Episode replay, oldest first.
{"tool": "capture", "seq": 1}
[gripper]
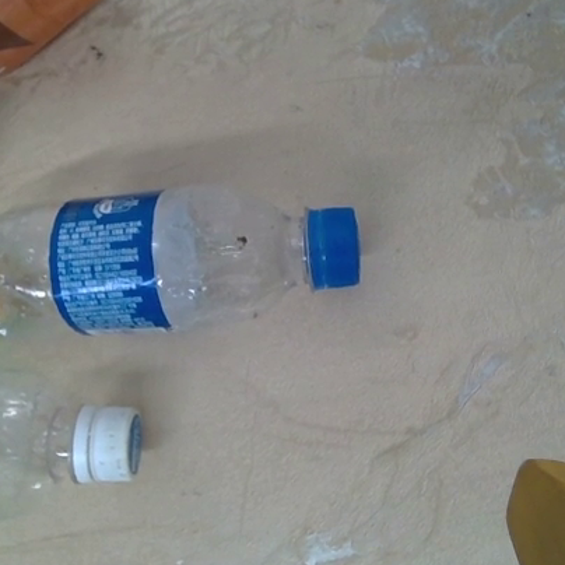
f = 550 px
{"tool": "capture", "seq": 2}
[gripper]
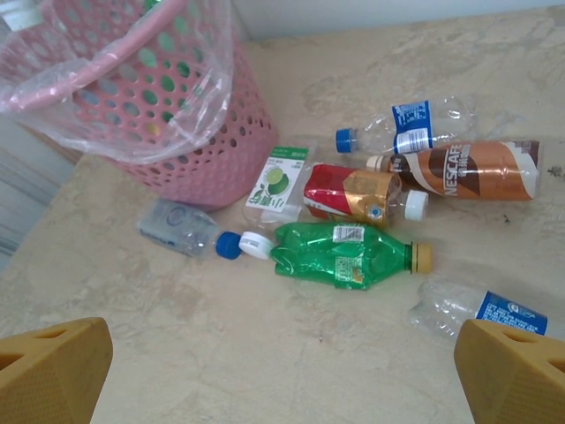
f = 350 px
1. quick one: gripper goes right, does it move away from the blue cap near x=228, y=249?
Yes.
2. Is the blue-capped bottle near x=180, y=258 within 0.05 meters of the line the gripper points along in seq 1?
Yes.
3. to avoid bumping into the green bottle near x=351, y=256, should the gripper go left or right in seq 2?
Left.
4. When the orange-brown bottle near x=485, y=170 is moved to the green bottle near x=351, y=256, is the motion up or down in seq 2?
Down.
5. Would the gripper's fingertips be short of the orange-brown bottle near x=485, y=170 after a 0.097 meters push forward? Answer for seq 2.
Yes.
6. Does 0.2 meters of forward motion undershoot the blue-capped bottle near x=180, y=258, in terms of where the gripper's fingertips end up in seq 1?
No.
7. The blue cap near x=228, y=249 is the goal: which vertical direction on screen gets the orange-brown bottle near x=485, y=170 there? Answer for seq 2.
Down.
